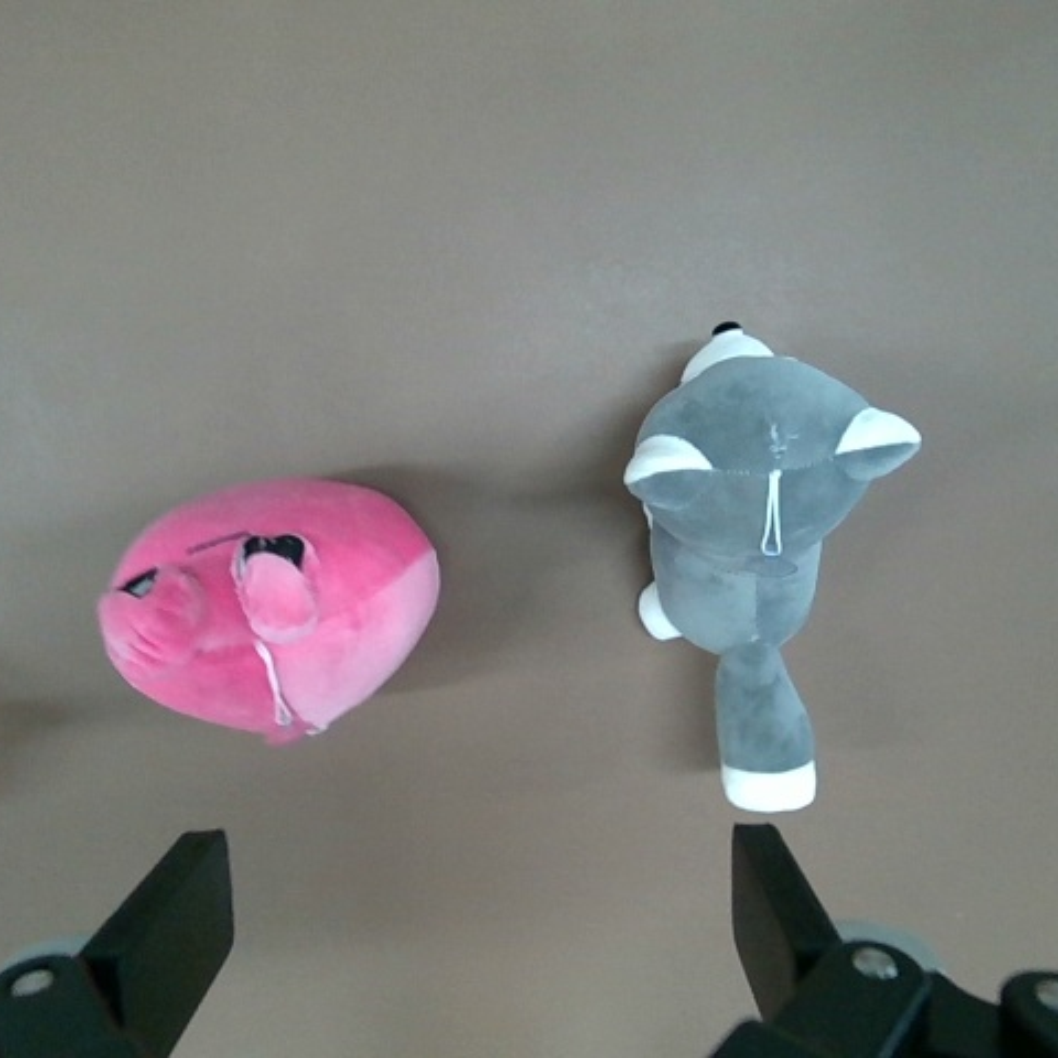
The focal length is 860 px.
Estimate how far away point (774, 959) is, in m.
0.126
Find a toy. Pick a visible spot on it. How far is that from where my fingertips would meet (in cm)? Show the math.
Where the fingertips would meet: at (482, 843), depth ≈ 16.4 cm
Toy: at (272, 600), depth ≈ 38.5 cm
Forward = object depth - fingertip depth = 38.5 - 16.4 = 22.1 cm
Right of the fingertips ≈ -11.0 cm
Down from the fingertips ≈ -2.9 cm
Straight-line distance = √(forward² + right² + down²) = √(22.1² + (-11.0)² + (-2.9)²) = 24.9 cm
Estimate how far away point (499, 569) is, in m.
0.573
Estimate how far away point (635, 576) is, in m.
0.574
